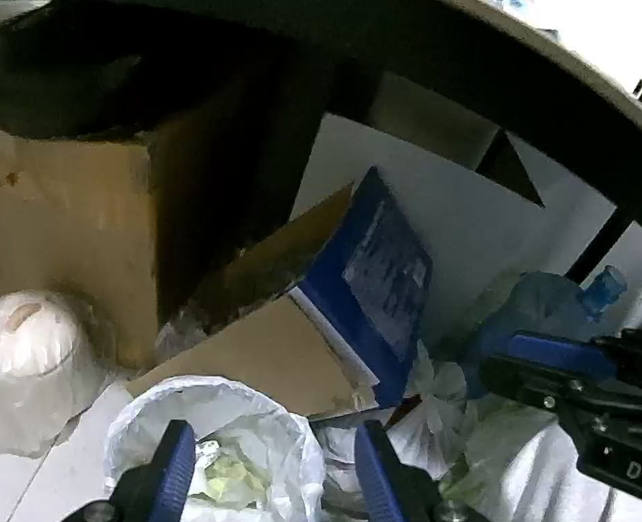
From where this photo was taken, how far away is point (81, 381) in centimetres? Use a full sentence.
In camera coordinates, point (81, 381) has a depth of 56.0 cm.
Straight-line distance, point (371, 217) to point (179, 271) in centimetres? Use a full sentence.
The segment joining point (371, 217) and point (179, 271) has a length of 30.3 cm.
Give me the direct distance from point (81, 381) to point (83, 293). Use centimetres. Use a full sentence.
A straight line from point (81, 381) to point (83, 293) would be 14.3 cm long.
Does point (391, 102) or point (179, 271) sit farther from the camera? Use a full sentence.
Seen from the camera, of point (391, 102) and point (179, 271) the further one is point (391, 102).
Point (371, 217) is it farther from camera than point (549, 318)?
no
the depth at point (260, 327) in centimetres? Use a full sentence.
Point (260, 327) has a depth from the camera of 40.7 cm.
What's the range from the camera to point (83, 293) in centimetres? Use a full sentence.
From where the picture was taken, point (83, 293) is about 60.1 cm away.
